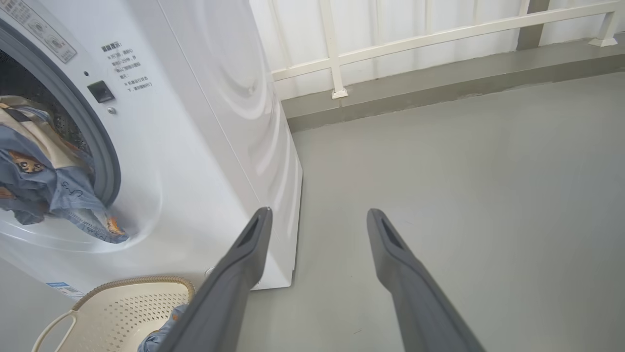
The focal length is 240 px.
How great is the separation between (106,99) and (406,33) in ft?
3.512

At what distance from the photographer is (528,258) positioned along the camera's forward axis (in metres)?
0.446

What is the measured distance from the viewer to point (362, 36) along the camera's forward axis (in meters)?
1.013

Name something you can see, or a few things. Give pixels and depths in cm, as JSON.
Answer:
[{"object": "white railing", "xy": [439, 34], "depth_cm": 94.9}, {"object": "basket", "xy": [127, 307], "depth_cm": 50.3}]

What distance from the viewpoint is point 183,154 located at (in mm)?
301

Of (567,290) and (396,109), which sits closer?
(567,290)

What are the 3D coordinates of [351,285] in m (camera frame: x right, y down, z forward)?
(0.079, 0.226, 0.493)

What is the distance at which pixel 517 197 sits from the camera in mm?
553

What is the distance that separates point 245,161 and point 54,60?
245 mm

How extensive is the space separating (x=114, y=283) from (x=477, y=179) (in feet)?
2.833

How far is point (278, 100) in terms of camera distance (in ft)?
2.171

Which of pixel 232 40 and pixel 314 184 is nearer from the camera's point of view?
pixel 232 40

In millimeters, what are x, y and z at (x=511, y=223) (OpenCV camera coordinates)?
(423, 105, 509)

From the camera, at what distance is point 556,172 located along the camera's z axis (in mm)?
577

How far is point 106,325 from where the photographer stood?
48.1 cm

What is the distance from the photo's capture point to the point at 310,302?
0.486 meters

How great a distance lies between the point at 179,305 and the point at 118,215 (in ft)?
0.740

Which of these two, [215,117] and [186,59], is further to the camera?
[215,117]
